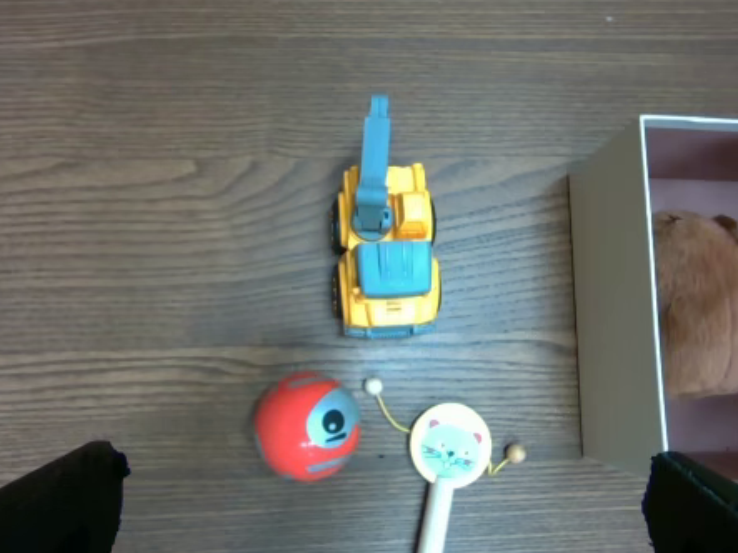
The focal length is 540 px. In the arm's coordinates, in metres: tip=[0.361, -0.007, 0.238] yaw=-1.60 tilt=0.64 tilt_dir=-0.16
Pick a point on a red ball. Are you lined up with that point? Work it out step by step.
Red ball: pixel (309, 408)
Where the gripper would land if lowered straight down: (347, 407)
Gap right in the image ≈ -0.020 m
Gap up in the image ≈ -0.001 m
Image right, in the arm's axes = (cos(yaw), sin(yaw)) = (cos(-1.60), sin(-1.60)) = (-0.029, -1.000)
Image up, in the arm's axes = (-sin(yaw), cos(yaw)) = (1.000, -0.029)
Move = gap right * image right + gap up * image up = -0.020 * (-0.029, -1.000) + (-0.001) * (1.000, -0.029) = (0.000, 0.020) m
New position = tip + move = (0.361, -0.007) + (0.000, 0.020) = (0.361, 0.013) m
Length of the move = sqrt(0.000^2 + 0.020^2) = 0.02000 m
Lined up (within 0.02 m)? 0.02000 >= 0.02, so no
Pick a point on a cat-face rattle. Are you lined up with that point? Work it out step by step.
Cat-face rattle: pixel (448, 442)
Where the gripper would land if lowered straight down: (347, 407)
Gap right in the image ≈ 0.064 m
Gap up in the image ≈ -0.023 m
Image right, in the arm's axes = (cos(yaw), sin(yaw)) = (cos(-1.60), sin(-1.60)) = (-0.029, -1.000)
Image up, in the arm's axes = (-sin(yaw), cos(yaw)) = (1.000, -0.029)
Move = gap right * image right + gap up * image up = 0.064 * (-0.029, -1.000) + (-0.023) * (1.000, -0.029) = (-0.025, -0.063) m
New position = tip + move = (0.361, -0.007) + (-0.025, -0.063) = (0.336, -0.070) m
Length of the move = sqrt((-0.025)^2 + (-0.063)^2) = 0.068 m
Lined up (within 0.02 m)? 0.068 >= 0.02, so no
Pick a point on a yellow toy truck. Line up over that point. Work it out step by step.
Yellow toy truck: pixel (382, 217)
Where the gripper would land if lowered straight down: (347, 407)
Gap right in the image ≈ 0.015 m
Gap up in the image ≈ 0.098 m
Image right, in the arm's axes = (cos(yaw), sin(yaw)) = (cos(-1.60), sin(-1.60)) = (-0.029, -1.000)
Image up, in the arm's axes = (-sin(yaw), cos(yaw)) = (1.000, -0.029)
Move = gap right * image right + gap up * image up = 0.015 * (-0.029, -1.000) + 0.098 * (1.000, -0.029) = (0.098, -0.018) m
New position = tip + move = (0.361, -0.007) + (0.098, -0.018) = (0.459, -0.025) m
Length of the move = sqrt(0.098^2 + (-0.018)^2) = 0.100 m
Lined up before the move (within 0.02 m)? 0.100 >= 0.02, so no
